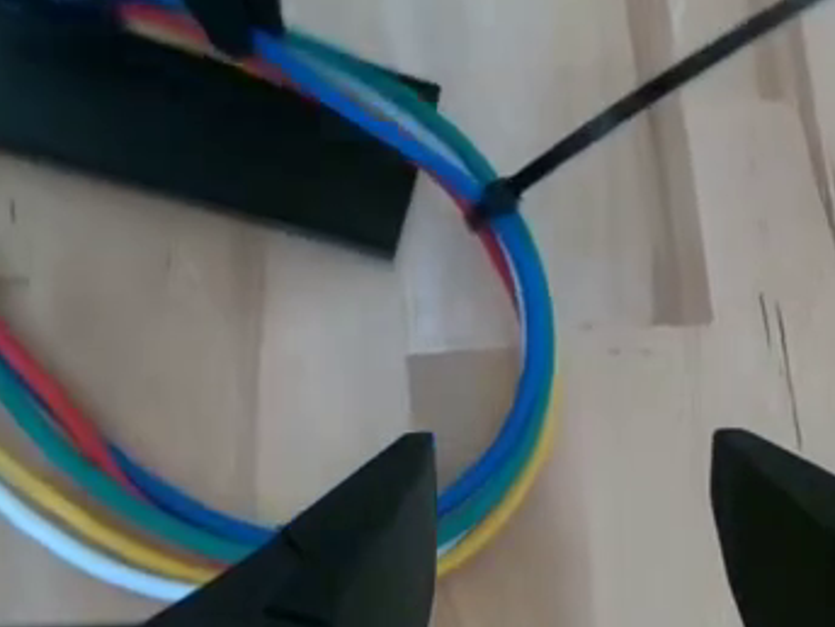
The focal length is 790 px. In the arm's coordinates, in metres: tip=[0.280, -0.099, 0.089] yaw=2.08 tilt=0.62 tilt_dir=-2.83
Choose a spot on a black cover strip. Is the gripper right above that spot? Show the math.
Black cover strip: pixel (103, 103)
Going straight down, the gripper lands at: (502, 507)
Offset right in the picture ≈ -0.106 m
Offset up in the picture ≈ 0.102 m
Picture right, in the arm's axes = (cos(yaw), sin(yaw)) = (cos(2.08), sin(2.08)) = (-0.487, 0.873)
Picture up, in the arm's axes = (-sin(yaw), cos(yaw)) = (-0.873, -0.487)
Move = offset right · picture right + offset up · picture up = -0.106 · (-0.487, 0.873) + 0.102 · (-0.873, -0.487) = (-0.037, -0.142) m
Target = tip + move = (0.280, -0.099) + (-0.037, -0.142) = (0.243, -0.241) m
Length of the move = √((-0.037)² + (-0.142)²) = 0.147 m
Lined up (within 0.02 m)? 0.147 ≥ 0.02, so no
